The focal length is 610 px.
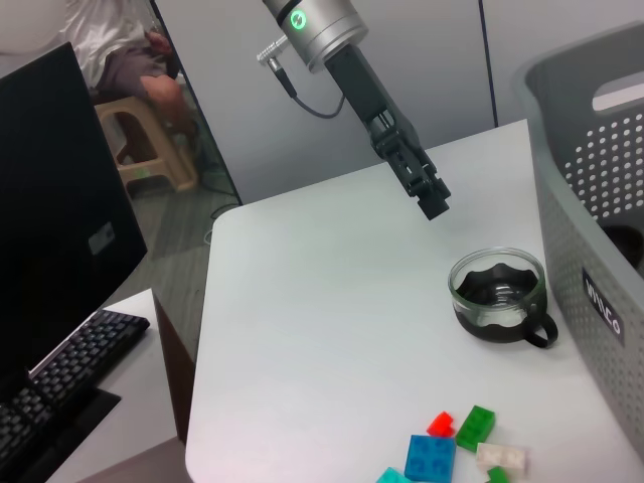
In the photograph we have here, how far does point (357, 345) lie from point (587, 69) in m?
0.289

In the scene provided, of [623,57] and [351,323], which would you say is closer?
[623,57]

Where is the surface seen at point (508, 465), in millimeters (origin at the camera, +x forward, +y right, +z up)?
(405, 119, -145)

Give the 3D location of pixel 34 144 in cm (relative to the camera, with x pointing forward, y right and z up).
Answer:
(75.9, -36.1, 12.5)

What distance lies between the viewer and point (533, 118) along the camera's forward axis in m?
0.401

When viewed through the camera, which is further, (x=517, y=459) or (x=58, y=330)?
(x=58, y=330)

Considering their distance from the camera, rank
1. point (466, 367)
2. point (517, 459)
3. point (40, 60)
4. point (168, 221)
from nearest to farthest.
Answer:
point (517, 459) → point (466, 367) → point (40, 60) → point (168, 221)

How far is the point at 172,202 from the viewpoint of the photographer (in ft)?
7.936

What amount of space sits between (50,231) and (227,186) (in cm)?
160.4

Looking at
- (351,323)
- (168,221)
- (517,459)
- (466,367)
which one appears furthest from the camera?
(168,221)

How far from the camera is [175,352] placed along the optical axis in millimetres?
1018

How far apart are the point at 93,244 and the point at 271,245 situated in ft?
1.036

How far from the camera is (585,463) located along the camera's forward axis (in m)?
0.399

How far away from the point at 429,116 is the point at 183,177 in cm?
176.3

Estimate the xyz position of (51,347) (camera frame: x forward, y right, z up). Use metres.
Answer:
(0.833, -0.373, -0.138)

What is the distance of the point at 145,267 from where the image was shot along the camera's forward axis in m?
2.097

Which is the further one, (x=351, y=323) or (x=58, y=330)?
(x=58, y=330)

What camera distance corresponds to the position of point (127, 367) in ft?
3.023

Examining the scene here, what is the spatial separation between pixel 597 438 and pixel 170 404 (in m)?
0.588

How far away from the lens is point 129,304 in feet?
3.427

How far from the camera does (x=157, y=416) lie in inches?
32.50

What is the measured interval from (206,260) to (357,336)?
5.012ft

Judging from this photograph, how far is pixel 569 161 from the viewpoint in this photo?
0.503m
